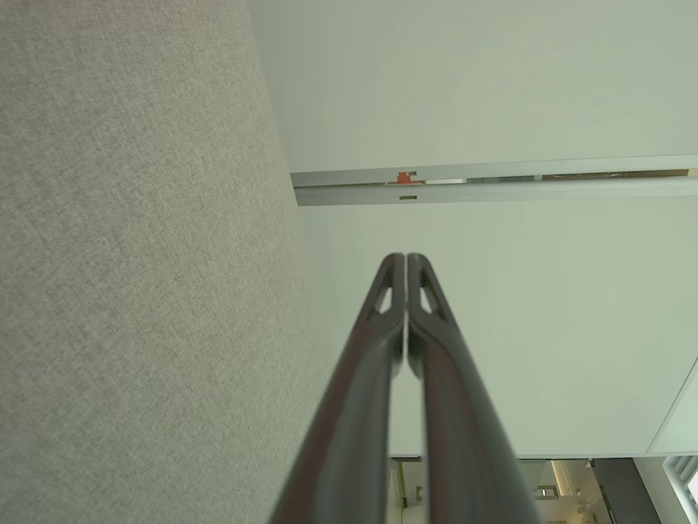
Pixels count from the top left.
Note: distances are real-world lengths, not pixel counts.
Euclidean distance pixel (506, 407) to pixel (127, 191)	112.4 centimetres
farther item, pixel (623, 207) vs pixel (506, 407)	Pixel (506, 407)
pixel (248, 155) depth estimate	31.3 centimetres
